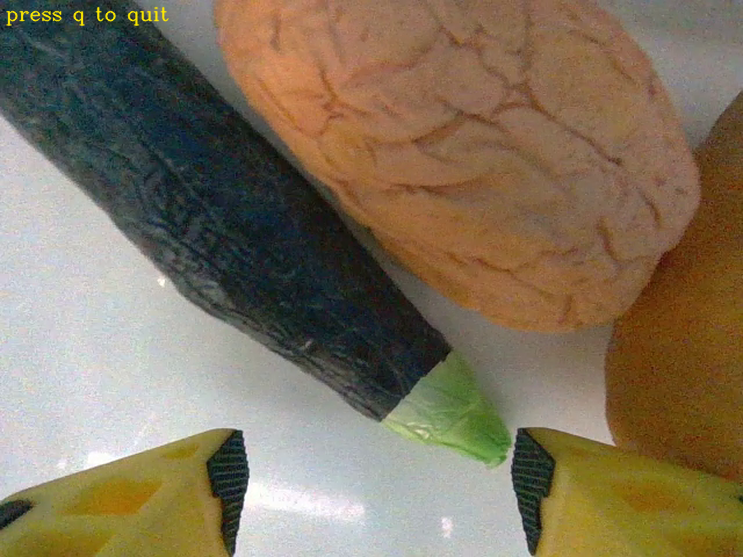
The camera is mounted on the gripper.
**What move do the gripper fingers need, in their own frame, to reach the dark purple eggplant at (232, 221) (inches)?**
left by 1.0 inches, then up by 1.9 inches, then forward by 0.3 inches

